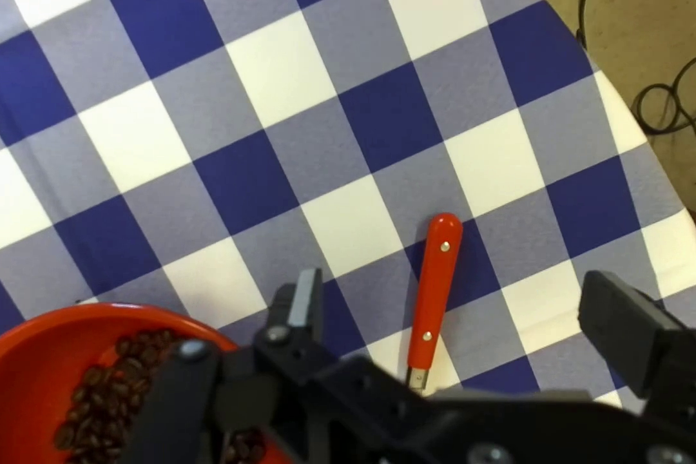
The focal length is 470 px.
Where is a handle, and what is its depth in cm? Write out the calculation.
Position in the image: (444, 232)
Opposite edges: (421, 369), (448, 213)
Size in pixels = sqrt((448 - 421)^2 + (369 - 213)^2) = 158 px
True size ≈ 8.8 cm
Depth = focal length * true size / size in pixels = 470 * 8.8 / 158 = 26.2 cm
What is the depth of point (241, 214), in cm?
25.1
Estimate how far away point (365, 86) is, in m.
0.239
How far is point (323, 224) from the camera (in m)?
0.254
